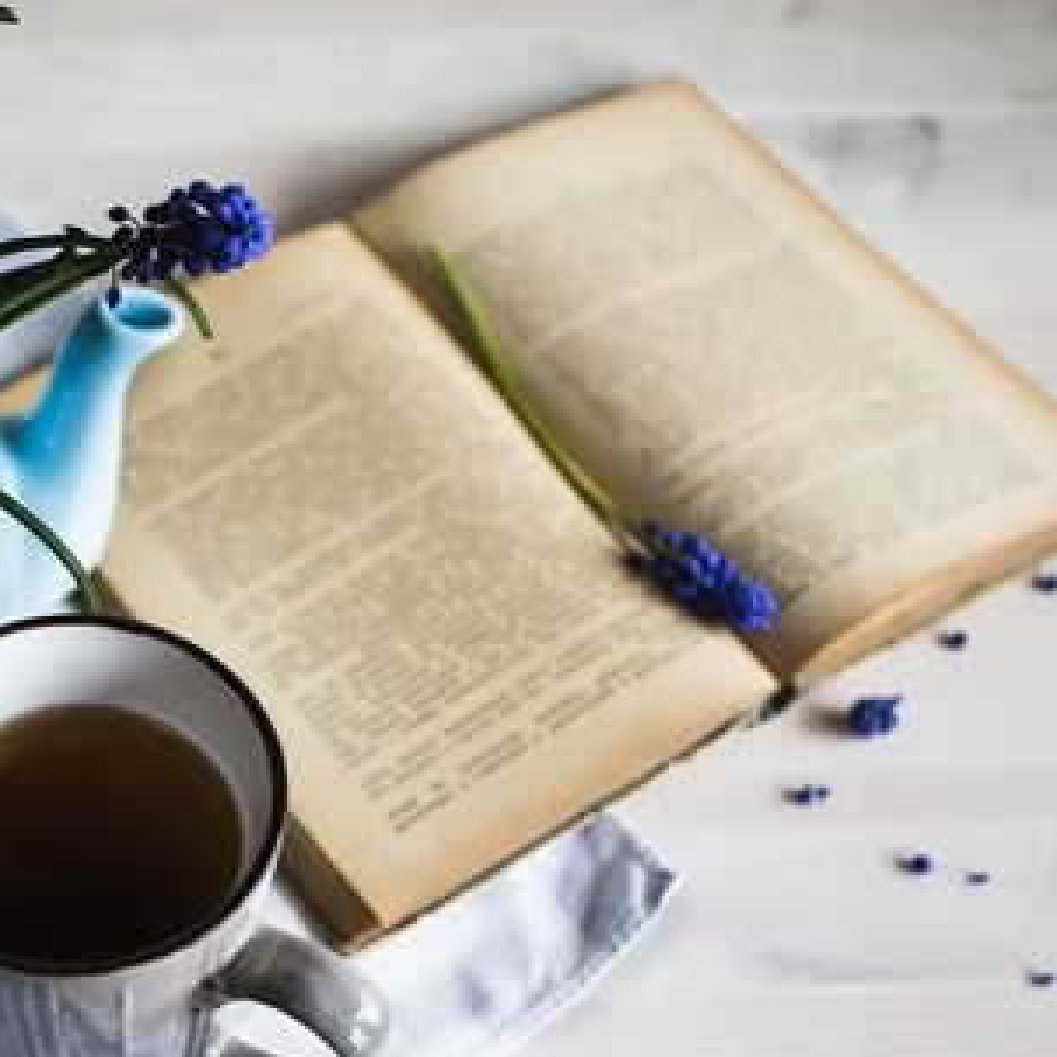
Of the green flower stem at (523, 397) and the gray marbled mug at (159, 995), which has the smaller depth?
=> the gray marbled mug
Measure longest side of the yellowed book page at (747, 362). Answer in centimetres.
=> about 19.1 centimetres
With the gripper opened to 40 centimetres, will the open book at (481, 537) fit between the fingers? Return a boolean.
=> true
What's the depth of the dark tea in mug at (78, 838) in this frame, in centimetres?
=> about 58.9 centimetres
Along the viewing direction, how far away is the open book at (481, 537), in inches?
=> about 27.8 inches
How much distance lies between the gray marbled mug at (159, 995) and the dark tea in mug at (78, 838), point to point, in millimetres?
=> about 56 millimetres
